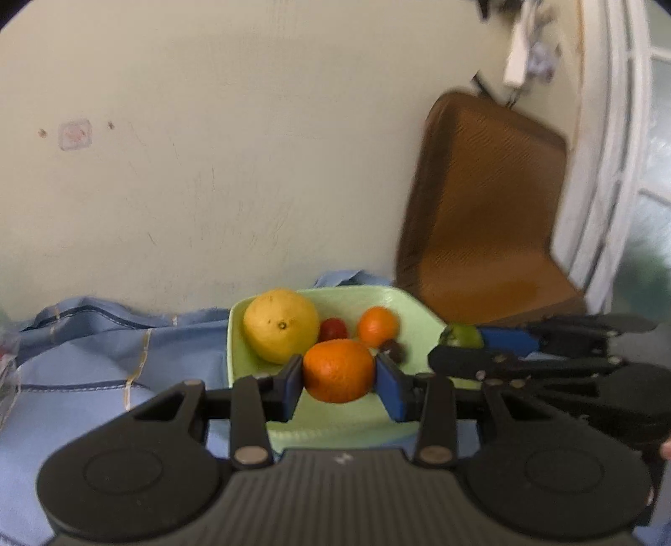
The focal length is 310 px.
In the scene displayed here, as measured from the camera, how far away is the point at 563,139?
38.9 centimetres

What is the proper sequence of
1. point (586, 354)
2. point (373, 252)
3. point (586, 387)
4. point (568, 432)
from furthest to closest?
point (373, 252) → point (586, 354) → point (586, 387) → point (568, 432)

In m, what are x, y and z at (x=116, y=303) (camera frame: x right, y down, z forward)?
(-0.235, 0.015, 0.261)

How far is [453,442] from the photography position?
0.209 ft

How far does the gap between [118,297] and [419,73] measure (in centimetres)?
39.8

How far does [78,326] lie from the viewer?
23.1cm

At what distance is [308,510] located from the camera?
4.4cm

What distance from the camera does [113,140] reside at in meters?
0.194

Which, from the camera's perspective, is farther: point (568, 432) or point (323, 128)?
point (323, 128)

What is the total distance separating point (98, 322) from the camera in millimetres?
247

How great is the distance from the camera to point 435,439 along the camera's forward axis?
0.214 ft

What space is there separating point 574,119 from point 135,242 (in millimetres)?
718

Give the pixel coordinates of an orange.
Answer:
(339, 371)

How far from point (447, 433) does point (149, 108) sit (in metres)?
0.298

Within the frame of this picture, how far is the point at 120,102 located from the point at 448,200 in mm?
358

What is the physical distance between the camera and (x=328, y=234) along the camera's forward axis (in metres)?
0.332

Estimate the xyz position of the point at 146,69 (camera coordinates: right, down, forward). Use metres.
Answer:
(-0.168, -0.186, 0.176)

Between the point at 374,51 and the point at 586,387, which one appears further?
the point at 374,51

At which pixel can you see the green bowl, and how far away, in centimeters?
[420, 313], 28.3 centimeters
